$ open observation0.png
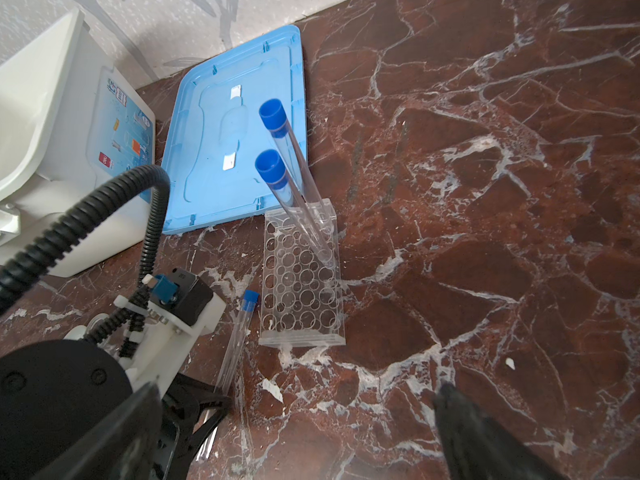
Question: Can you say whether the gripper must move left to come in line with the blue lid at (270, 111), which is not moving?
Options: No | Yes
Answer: Yes

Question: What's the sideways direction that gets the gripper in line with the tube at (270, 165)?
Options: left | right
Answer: left

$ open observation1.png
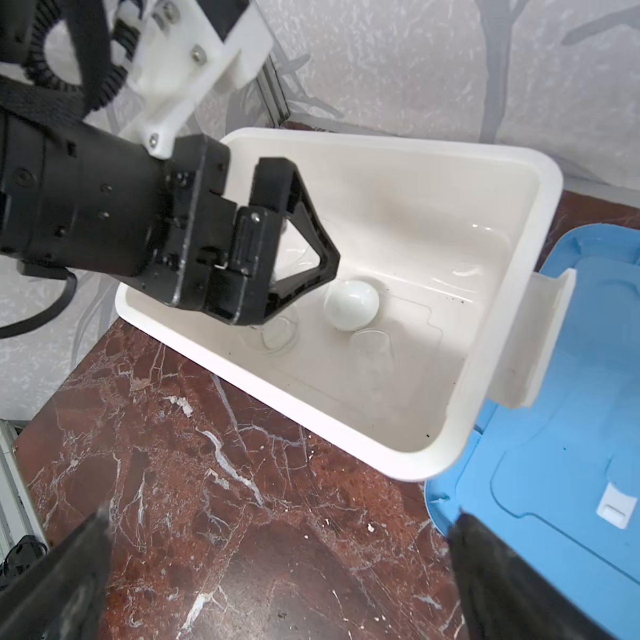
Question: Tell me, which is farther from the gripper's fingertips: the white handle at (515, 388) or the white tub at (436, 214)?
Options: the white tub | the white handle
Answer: the white tub

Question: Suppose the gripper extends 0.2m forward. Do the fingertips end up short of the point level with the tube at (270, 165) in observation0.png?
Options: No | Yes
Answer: No

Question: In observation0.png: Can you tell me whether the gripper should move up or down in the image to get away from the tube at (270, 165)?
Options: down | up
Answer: down

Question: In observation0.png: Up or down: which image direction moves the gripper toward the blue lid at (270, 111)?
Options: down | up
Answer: up

